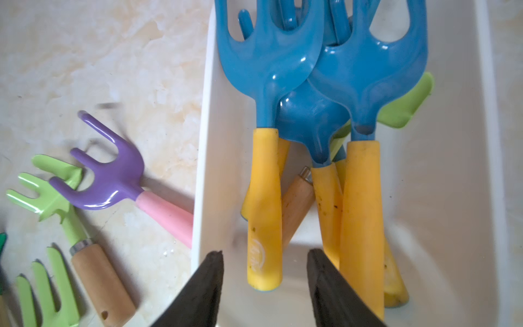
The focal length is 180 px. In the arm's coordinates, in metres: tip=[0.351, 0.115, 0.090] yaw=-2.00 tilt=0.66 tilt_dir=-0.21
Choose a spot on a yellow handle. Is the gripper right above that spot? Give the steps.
Yellow handle: pixel (264, 233)
Spot straight below the gripper: (269, 251)
Offset right in the picture: about -0.004 m
Offset up in the picture: about 0.010 m
Picture right, in the arm's axes = (cos(yaw), sin(yaw)) = (cos(-2.00), sin(-2.00)) = (-0.416, -0.909)
Picture up, in the arm's axes = (-sin(yaw), cos(yaw)) = (0.909, -0.416)
Move = offset right * picture right + offset up * picture up = -0.004 * (-0.416, -0.909) + 0.010 * (0.909, -0.416) = (0.011, -0.001) m
New position = tip + move = (0.351, 0.115) + (0.011, -0.001) = (0.362, 0.114) m
Length of the move = sqrt(0.011^2 + (-0.001)^2) = 0.011 m
Lined up (within 0.02 m)? 0.011 < 0.02, so yes
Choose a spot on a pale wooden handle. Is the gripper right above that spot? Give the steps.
Pale wooden handle: pixel (115, 308)
Spot straight below the gripper: (269, 251)
Offset right in the picture: about -0.151 m
Offset up in the picture: about -0.065 m
Picture right, in the arm's axes = (cos(yaw), sin(yaw)) = (cos(-2.00), sin(-2.00)) = (-0.416, -0.909)
Picture up, in the arm's axes = (-sin(yaw), cos(yaw)) = (0.909, -0.416)
Move = offset right * picture right + offset up * picture up = -0.151 * (-0.416, -0.909) + (-0.065) * (0.909, -0.416) = (0.004, 0.164) m
New position = tip + move = (0.351, 0.115) + (0.004, 0.164) = (0.355, 0.279) m
Length of the move = sqrt(0.004^2 + 0.164^2) = 0.164 m
Lined up (within 0.02 m)? 0.164 >= 0.02, so no
